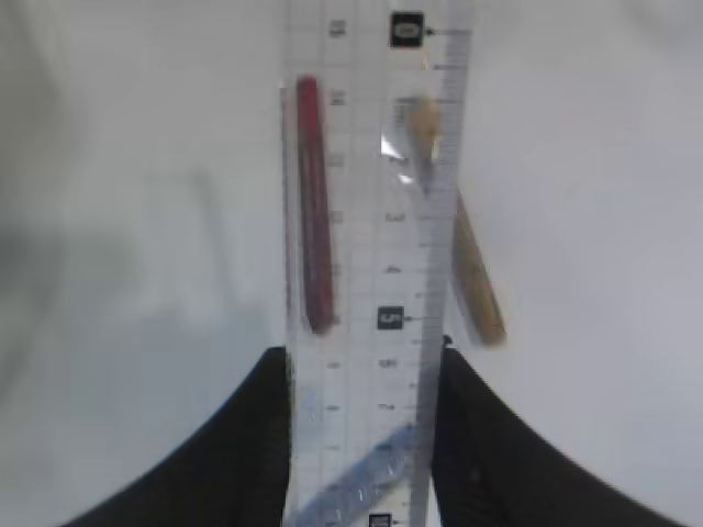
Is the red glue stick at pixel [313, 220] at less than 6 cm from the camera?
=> No.
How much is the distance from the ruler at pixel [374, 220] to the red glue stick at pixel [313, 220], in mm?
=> Around 12 mm, point to point.
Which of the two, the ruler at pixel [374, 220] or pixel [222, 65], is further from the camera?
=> That's pixel [222, 65].
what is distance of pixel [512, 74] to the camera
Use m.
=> I'd say 0.299 m.
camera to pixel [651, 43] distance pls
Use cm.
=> It's roughly 30.9 cm from the lens.
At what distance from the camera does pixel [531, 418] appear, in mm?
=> Maybe 254 mm.
